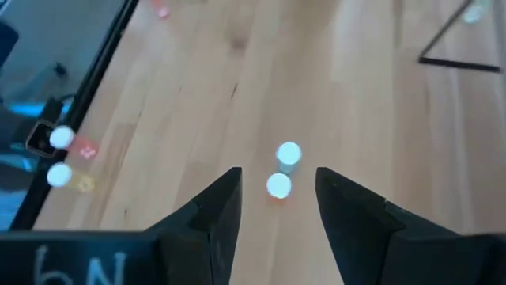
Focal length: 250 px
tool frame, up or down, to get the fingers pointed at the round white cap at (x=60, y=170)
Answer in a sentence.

Move the gripper down.

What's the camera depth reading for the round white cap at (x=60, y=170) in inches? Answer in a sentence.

It's roughly 12in from the lens.

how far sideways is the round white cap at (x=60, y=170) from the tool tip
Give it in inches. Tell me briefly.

Should be 10in left.

